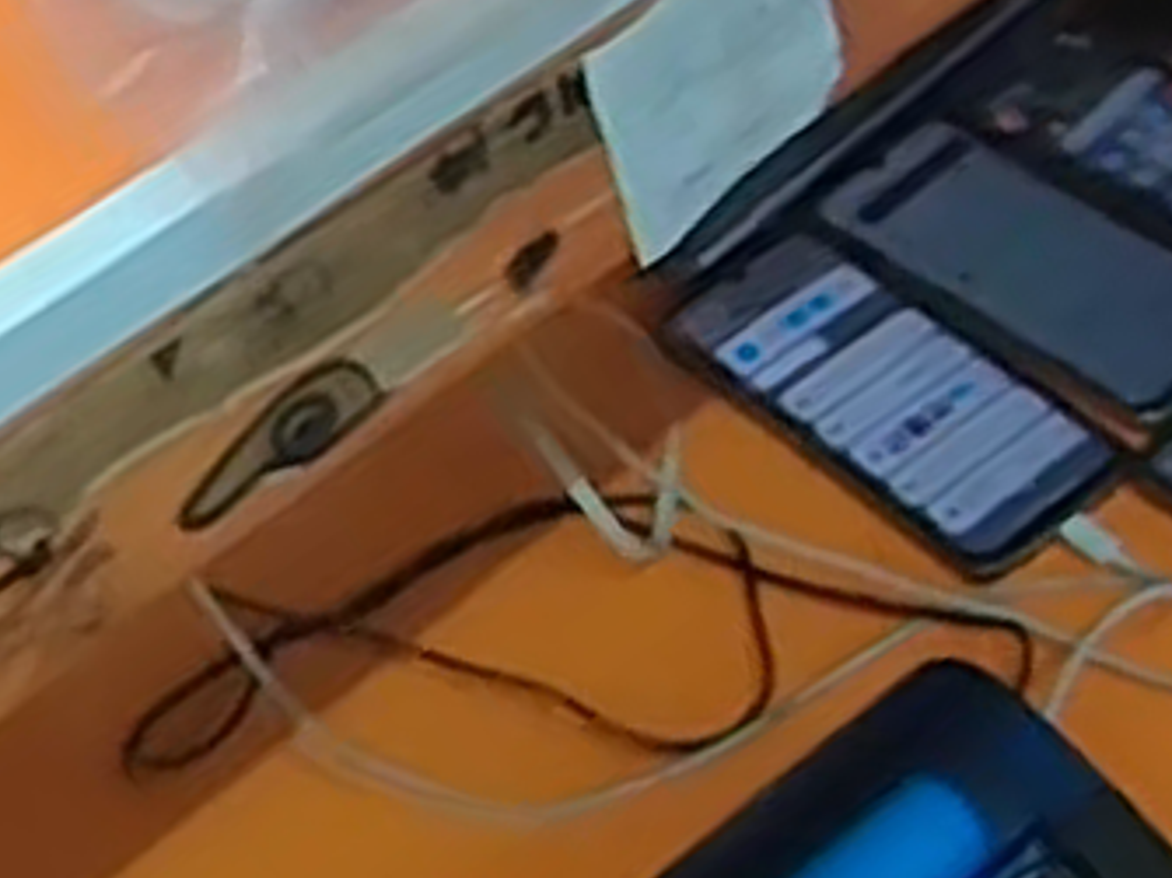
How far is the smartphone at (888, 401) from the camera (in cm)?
80.4
